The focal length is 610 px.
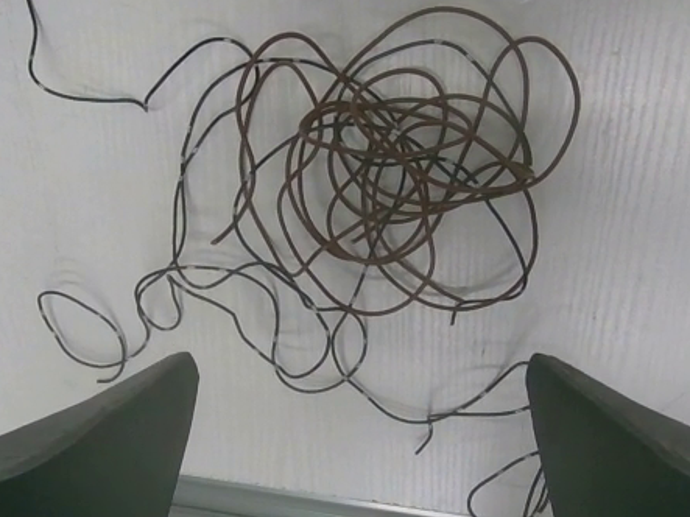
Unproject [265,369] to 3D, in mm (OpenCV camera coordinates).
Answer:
(-37, 52, 290)

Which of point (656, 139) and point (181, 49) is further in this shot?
point (181, 49)

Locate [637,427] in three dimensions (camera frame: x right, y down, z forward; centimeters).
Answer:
(4.7, 2.7, 9.4)

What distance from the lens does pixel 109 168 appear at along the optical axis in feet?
0.928

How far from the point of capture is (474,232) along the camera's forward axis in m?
0.245

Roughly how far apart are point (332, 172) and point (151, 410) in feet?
0.499

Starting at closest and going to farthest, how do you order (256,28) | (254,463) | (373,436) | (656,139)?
(656,139)
(256,28)
(373,436)
(254,463)

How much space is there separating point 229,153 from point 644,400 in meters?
0.202

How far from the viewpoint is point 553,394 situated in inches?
5.02

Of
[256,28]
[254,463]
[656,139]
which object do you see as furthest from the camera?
[254,463]

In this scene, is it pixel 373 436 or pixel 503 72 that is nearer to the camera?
pixel 503 72

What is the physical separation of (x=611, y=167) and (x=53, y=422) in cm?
20.2

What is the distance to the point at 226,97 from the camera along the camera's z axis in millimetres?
258

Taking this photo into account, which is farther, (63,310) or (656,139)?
(63,310)

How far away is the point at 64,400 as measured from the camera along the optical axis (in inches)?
12.84

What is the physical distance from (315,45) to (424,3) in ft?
0.144

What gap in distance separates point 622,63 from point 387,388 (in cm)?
16.1

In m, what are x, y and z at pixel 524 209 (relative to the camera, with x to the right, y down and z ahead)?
(0.070, -0.019, 0.237)

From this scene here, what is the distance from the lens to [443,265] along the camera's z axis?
25.2cm

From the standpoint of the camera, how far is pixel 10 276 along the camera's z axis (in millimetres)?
313

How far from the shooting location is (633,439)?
8.9cm

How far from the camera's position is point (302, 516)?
12.22 inches
